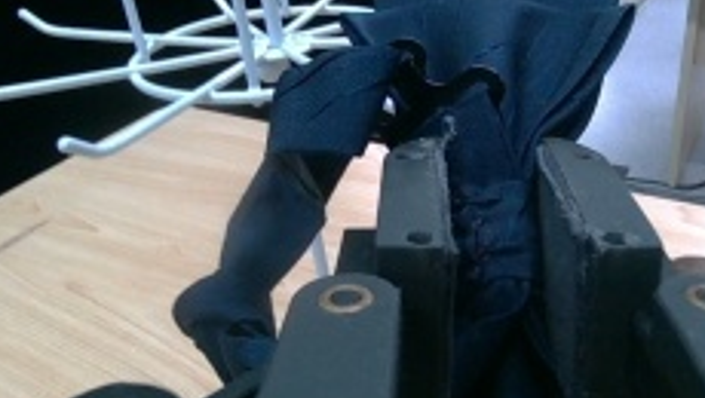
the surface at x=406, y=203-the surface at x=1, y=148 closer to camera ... the surface at x=406, y=203
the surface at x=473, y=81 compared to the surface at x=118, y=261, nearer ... the surface at x=473, y=81
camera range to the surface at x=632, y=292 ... 71mm
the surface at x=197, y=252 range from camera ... 496mm
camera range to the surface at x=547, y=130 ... 99mm
